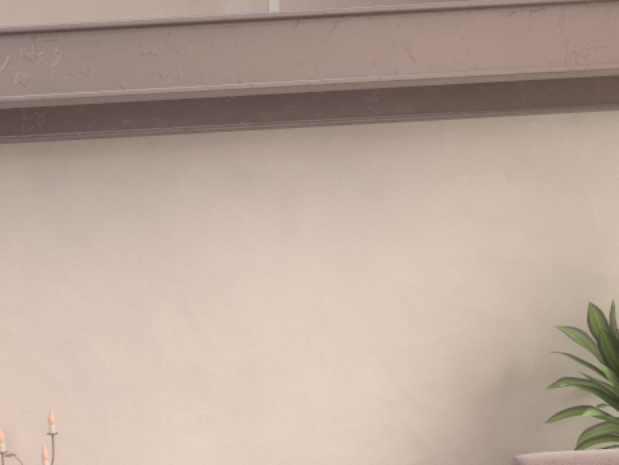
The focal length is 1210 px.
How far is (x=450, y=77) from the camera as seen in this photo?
379cm

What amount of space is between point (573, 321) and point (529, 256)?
284 millimetres

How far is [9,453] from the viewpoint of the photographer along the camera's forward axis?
423cm

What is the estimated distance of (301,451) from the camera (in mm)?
4397

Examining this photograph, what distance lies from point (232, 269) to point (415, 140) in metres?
0.77

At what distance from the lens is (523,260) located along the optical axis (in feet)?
14.8

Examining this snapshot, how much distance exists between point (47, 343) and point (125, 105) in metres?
0.86

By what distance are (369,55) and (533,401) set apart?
1.44 meters

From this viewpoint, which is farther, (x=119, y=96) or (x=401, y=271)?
(x=401, y=271)

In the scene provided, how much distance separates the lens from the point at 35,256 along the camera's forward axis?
4370 mm

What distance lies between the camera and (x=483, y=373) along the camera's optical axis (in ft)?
14.7

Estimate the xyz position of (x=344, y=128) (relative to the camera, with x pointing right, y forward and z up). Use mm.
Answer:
(114, 4498, 341)

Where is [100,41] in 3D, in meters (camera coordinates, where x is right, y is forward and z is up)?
(-0.61, 3.74, 0.53)

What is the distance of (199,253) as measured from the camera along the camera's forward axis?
4.42 metres

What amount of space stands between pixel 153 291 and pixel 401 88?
1.10 m

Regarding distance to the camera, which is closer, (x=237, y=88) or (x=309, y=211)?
(x=237, y=88)

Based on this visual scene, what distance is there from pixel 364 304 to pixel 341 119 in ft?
2.07

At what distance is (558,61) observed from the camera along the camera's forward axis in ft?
12.6

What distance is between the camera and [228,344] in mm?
4403

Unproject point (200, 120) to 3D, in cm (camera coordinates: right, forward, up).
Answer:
(-38, 444, 37)

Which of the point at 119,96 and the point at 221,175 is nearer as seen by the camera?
the point at 119,96
